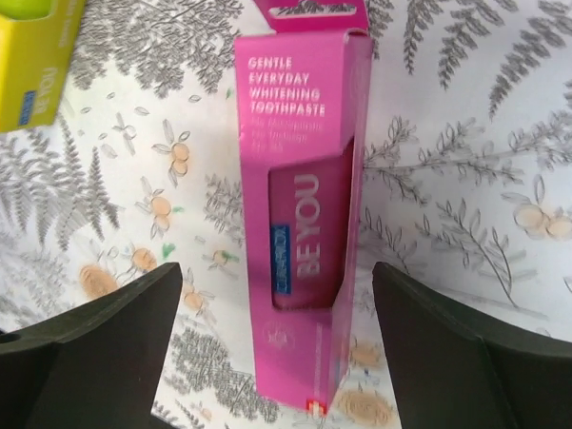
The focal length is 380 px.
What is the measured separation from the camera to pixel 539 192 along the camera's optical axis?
5.10 inches

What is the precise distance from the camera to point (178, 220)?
0.201 m

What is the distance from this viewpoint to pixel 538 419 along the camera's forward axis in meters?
0.058

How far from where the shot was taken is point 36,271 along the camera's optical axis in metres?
0.281

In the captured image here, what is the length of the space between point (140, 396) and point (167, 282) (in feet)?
0.126

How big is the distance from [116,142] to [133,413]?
142 millimetres

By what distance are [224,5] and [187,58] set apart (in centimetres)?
2.8

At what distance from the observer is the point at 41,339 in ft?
0.238

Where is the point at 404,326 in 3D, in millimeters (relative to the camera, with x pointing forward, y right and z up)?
(112, 36, -34)

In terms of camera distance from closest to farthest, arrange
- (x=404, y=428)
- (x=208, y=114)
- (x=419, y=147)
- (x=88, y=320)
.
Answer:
(x=88, y=320)
(x=404, y=428)
(x=419, y=147)
(x=208, y=114)

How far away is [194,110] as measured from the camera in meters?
0.170

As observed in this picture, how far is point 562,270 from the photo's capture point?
0.447 ft

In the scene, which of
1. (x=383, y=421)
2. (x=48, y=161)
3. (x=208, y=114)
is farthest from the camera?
(x=48, y=161)

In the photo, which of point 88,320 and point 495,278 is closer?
point 88,320

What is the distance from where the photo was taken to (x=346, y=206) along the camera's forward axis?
138mm

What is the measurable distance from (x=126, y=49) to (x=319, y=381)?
0.174 meters

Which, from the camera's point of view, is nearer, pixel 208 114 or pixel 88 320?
pixel 88 320

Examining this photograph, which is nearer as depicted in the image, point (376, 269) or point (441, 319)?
point (441, 319)

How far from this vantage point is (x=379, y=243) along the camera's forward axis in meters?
0.160

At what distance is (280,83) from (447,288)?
10.8 centimetres

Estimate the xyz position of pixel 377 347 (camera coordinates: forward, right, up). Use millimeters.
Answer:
(182, 45, -65)

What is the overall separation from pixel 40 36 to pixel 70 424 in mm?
164

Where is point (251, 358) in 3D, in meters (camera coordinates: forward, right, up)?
(0.222, -0.021, -0.087)
